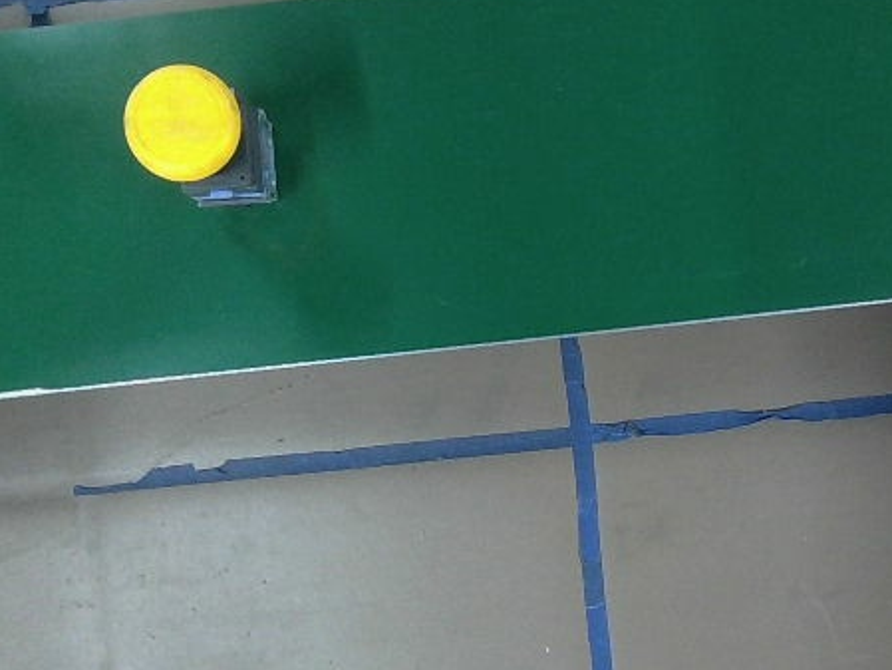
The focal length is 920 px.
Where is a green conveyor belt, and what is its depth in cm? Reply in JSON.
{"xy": [837, 124], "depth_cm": 38.0}
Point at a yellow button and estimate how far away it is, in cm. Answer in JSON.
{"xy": [179, 110], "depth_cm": 33.0}
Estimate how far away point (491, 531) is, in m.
0.455
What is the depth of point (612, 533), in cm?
45.6
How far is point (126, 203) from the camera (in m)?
0.382
